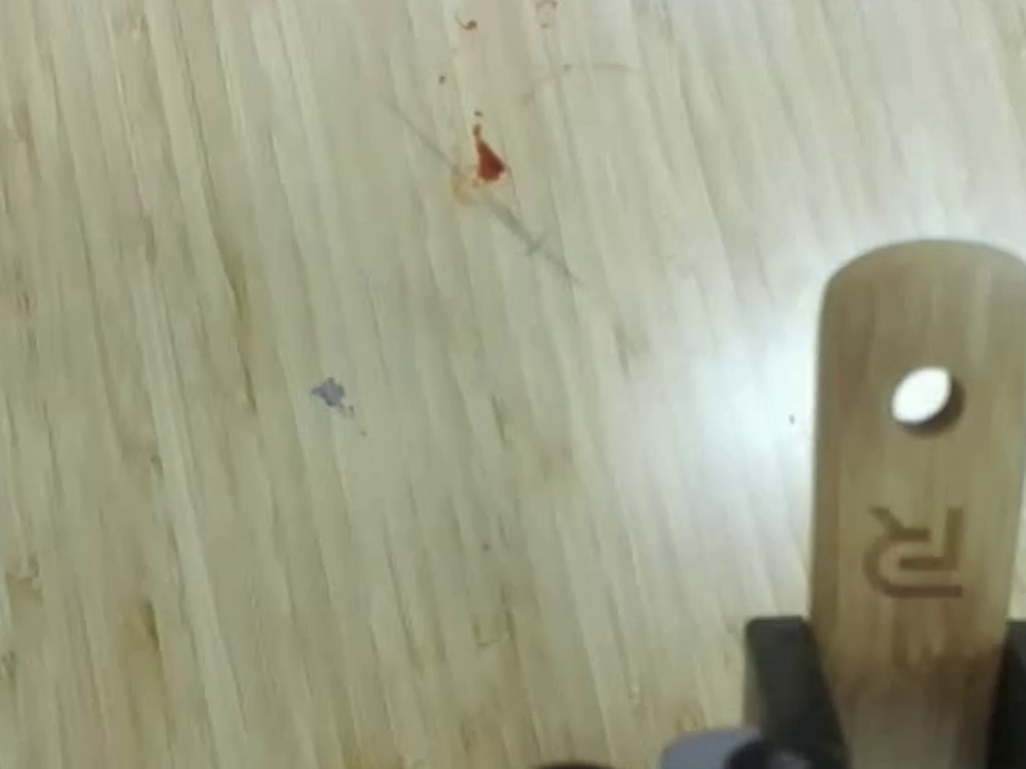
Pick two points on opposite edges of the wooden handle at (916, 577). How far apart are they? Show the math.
Physical span ≈ 2.4 cm
Edge pixels: (810, 566), (1009, 587)
Span in the image = √((1009 - 810)² + (587 - 566)²) = 200 px
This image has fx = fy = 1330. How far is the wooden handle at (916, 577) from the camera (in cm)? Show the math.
Distance from the camera = focal length × physical span / span in the image = 1330 × 2.4 / 200 = 16.0 cm
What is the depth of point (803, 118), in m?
0.330
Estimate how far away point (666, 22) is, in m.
0.333
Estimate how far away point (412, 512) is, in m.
0.312
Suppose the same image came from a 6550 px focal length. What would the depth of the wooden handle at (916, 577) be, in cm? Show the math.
Distance from the camera = focal length × physical span / span in the image = 6550 × 2.4 / 200 = 78.6 cm
